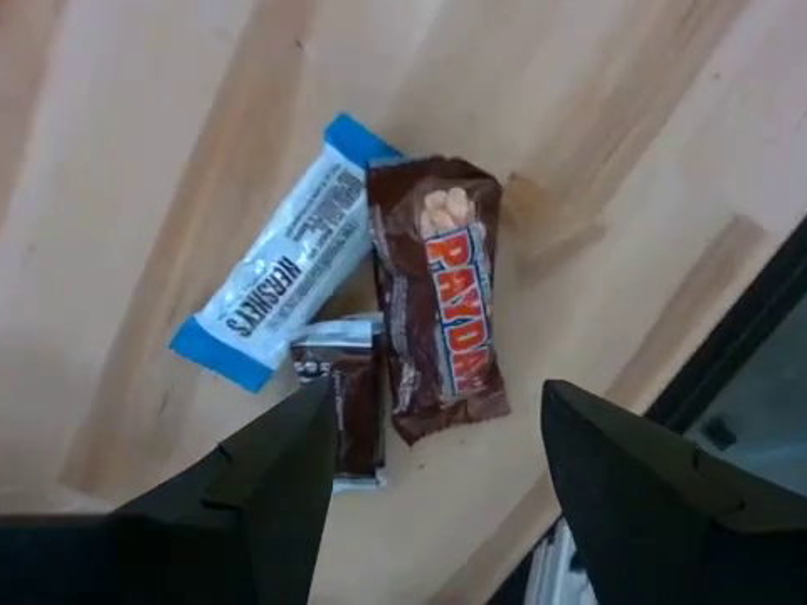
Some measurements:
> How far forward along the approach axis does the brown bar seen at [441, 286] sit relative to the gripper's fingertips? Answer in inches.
2.1 in.
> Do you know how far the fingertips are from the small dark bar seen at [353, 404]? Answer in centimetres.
7.9 cm.
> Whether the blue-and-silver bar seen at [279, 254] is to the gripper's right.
No.
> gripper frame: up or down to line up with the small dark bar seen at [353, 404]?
Down.
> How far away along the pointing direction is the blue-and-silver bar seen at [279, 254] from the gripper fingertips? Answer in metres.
0.067 m.
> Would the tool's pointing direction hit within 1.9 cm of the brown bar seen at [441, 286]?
Yes.
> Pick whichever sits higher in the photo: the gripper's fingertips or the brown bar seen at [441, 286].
The brown bar seen at [441, 286].
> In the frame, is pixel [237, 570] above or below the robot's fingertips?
Below.
